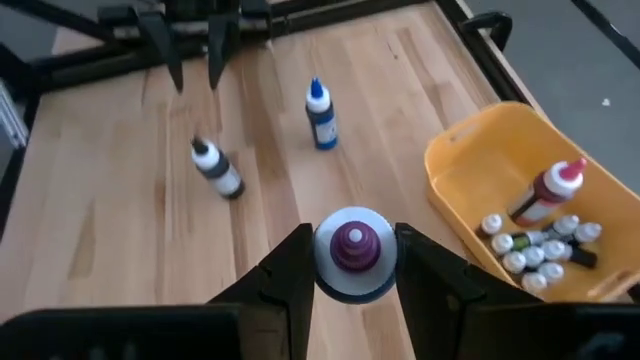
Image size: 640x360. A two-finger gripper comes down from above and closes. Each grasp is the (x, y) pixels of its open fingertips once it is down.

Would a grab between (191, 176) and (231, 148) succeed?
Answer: Yes

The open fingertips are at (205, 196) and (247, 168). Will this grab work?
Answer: No

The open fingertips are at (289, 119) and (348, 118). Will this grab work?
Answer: No

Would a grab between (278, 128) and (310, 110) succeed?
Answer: No

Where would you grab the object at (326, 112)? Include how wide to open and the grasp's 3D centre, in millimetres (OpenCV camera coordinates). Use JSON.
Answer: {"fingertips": [[303, 111], [333, 94]], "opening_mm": 43, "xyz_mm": [-7, -92, 384]}

